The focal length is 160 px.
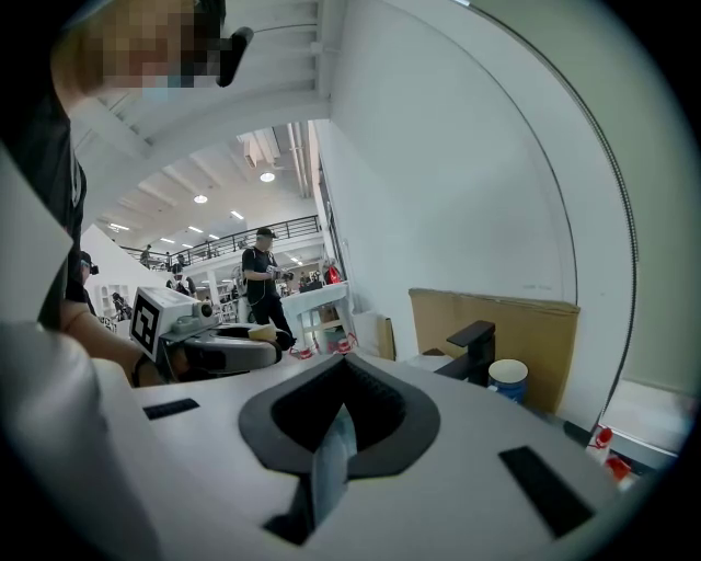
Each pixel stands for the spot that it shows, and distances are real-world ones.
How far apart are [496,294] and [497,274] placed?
0.048 metres

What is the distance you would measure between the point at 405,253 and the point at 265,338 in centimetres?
69.6

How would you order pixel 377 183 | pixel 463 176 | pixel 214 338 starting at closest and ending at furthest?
1. pixel 214 338
2. pixel 463 176
3. pixel 377 183

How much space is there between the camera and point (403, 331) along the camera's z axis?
3.012 feet

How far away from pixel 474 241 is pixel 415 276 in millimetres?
342

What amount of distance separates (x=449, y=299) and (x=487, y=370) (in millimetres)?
249

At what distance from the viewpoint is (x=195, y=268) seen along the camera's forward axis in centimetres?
532.1

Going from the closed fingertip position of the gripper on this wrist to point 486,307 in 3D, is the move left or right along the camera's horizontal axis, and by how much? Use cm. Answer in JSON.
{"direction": "right", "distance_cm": 33.2}

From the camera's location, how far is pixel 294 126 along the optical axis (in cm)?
342.5

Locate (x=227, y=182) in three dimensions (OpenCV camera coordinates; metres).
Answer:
(-4.177, -3.219, 4.459)

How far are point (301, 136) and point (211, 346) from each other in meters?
5.581

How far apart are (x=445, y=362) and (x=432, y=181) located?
1.858ft

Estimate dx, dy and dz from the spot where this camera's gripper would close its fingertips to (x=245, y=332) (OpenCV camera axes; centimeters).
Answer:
(-13.1, 2.2, 8.7)

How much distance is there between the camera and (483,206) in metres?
0.307

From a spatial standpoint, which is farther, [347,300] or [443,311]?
[347,300]

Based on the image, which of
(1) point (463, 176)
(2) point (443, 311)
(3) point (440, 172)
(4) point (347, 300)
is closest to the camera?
(1) point (463, 176)

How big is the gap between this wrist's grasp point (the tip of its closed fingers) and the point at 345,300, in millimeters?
1355

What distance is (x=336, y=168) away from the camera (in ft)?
5.799

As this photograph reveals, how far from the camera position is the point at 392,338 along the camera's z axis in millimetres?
1116

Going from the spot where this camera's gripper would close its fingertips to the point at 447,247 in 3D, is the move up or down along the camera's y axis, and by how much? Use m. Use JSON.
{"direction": "up", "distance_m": 0.144}

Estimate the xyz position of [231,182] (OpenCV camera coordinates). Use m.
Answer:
(-4.045, -3.233, 4.535)

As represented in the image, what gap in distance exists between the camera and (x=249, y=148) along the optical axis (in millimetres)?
3614

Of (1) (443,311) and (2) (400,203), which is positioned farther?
(2) (400,203)

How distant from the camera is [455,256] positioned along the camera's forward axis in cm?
44.0

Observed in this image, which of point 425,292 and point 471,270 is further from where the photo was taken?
point 425,292

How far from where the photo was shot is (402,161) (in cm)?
57.0

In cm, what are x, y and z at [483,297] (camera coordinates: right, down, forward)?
(32.3, 5.1, 33.2)
